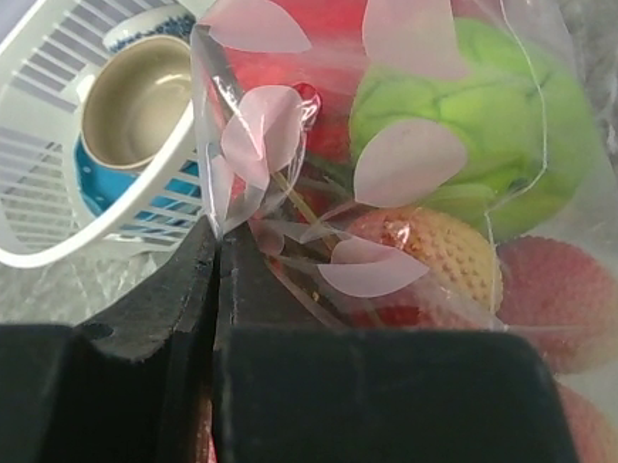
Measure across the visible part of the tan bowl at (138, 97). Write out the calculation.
True size ≈ 14.4 cm
Edges: (98, 164), (174, 37)
Apparent size = √((174 − 98)² + (164 − 37)²) = 148 px
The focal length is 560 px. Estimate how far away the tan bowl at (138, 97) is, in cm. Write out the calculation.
Distance from the camera = focal length × true size ÷ apparent size = 560 × 14.4 ÷ 148 = 54.5 cm
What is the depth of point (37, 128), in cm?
74.7
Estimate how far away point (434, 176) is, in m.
0.161
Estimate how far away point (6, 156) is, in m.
0.703
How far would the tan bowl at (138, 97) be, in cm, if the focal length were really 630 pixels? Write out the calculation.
Distance from the camera = focal length × true size ÷ apparent size = 630 × 14.4 ÷ 148 = 61.3 cm
